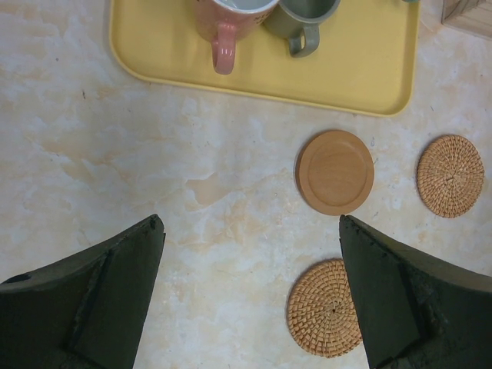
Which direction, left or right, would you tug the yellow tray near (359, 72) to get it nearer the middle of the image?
Left.

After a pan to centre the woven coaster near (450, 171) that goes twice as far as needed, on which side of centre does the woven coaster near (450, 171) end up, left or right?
Left.

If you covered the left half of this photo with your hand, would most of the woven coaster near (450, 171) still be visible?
Yes.

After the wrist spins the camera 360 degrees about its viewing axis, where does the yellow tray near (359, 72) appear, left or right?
Right.

